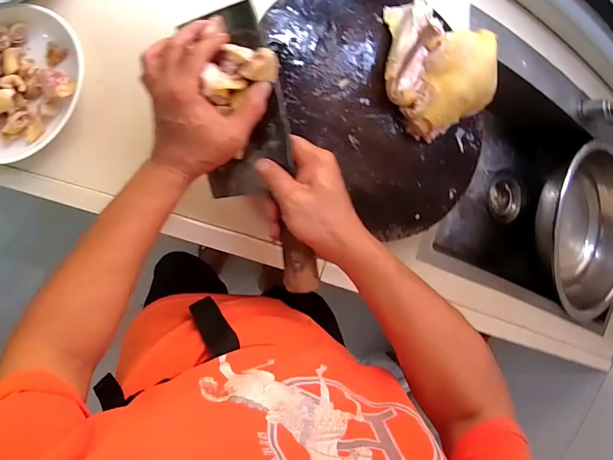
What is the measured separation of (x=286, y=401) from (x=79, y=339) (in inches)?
7.30

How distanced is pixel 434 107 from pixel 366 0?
17.0 centimetres

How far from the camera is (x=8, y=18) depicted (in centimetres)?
40.4

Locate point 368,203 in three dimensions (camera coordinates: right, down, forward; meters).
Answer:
(0.084, -0.035, 0.546)

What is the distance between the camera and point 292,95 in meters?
0.500

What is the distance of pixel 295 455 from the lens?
254 mm

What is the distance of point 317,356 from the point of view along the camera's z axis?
408mm

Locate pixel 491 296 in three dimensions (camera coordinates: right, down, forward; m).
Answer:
(0.337, 0.109, 0.679)

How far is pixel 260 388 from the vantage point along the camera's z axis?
0.295m

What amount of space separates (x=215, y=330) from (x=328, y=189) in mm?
189

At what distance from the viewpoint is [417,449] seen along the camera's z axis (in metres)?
0.281

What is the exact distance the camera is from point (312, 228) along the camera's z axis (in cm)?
38.3

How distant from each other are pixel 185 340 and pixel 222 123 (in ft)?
0.769

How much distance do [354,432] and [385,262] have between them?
0.156 metres

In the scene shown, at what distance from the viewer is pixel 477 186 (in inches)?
34.29

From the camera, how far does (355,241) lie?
1.260 feet

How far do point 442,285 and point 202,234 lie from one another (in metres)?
0.389

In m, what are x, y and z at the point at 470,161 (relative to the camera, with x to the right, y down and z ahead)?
(0.250, -0.099, 0.579)
